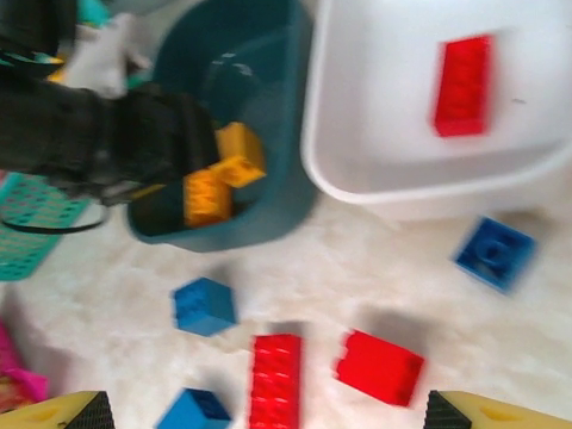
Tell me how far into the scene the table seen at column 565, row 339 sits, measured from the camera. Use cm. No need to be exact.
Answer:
25cm.
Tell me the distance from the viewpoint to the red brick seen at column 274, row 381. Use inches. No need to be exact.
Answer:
12in.
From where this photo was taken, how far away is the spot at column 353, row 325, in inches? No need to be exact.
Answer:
12in.
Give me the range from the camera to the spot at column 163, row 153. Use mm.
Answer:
294mm.
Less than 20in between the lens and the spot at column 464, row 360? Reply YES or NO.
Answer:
YES.
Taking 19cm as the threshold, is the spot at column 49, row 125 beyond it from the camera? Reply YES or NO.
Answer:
YES.
